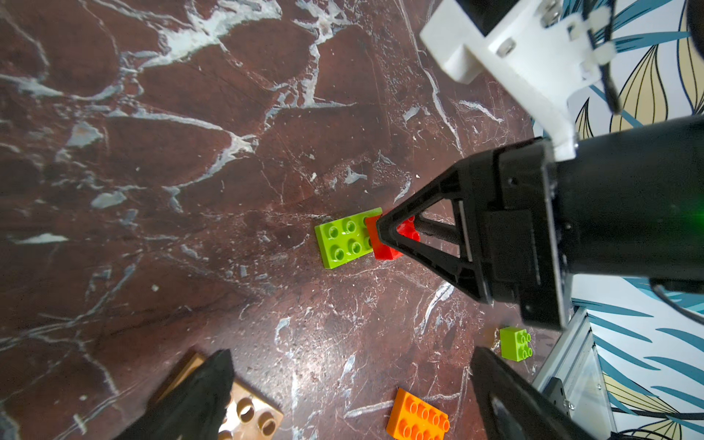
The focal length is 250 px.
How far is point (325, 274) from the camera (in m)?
0.189
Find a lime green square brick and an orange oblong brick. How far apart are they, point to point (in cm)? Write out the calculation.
Lime green square brick: at (343, 235), depth ≈ 19.1 cm
Orange oblong brick: at (416, 420), depth ≈ 21.0 cm
Gap across the image ≈ 16.1 cm
Depth gap = 21.0 − 19.1 = 1.9 cm
Total distance = √(gap across the image² + depth gap²) = √(16.1² + 1.9²) = 16.2 cm
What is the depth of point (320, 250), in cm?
18.8
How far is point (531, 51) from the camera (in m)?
0.107
